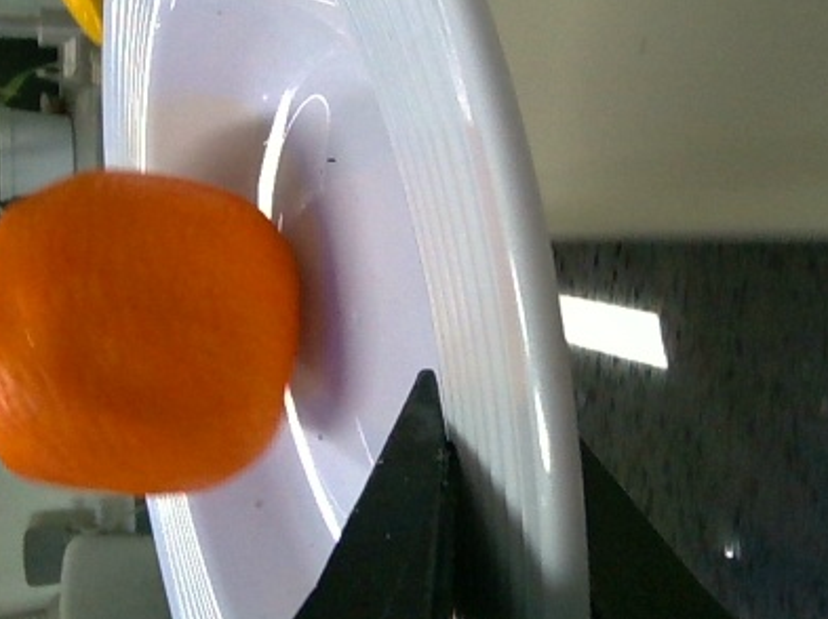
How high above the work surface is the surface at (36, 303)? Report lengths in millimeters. 131 mm
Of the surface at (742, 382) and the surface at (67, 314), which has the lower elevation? the surface at (742, 382)
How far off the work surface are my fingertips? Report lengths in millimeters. 89 mm
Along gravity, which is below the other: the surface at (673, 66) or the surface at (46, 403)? the surface at (673, 66)
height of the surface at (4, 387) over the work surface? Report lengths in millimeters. 138 mm
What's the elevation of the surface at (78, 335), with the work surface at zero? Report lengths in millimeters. 124 mm
